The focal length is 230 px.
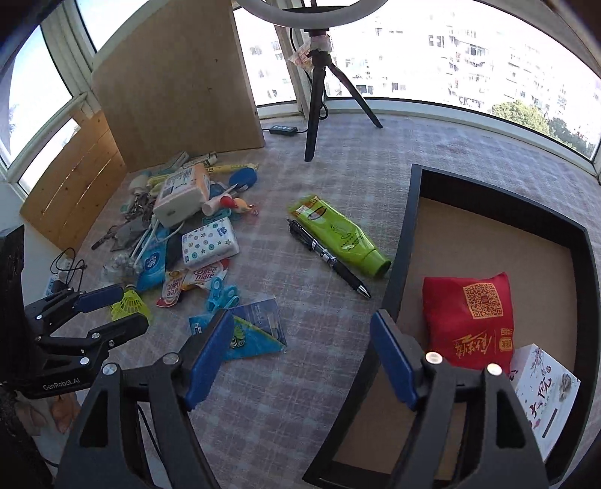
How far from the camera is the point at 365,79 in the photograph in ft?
1.27

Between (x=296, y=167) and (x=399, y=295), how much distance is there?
0.902 ft

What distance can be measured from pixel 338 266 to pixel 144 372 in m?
0.21

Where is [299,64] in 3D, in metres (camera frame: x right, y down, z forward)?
(-0.003, -0.297, 0.282)

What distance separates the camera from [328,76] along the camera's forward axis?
1.329 feet

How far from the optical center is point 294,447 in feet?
0.53

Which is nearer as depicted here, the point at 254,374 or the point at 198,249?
the point at 254,374

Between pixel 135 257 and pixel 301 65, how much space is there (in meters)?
0.43

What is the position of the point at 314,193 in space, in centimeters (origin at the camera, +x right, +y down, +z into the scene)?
(1.9, -8.1, 32.5)

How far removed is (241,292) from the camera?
0.27 meters

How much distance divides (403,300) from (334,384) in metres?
0.11

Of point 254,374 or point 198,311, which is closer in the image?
point 254,374

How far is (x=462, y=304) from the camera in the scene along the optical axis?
0.16 m

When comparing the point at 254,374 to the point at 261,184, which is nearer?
the point at 254,374

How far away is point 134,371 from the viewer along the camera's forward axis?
0.209 ft

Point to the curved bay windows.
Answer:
[469, 56]

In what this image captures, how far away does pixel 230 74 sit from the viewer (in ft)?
1.05

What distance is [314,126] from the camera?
1.103ft
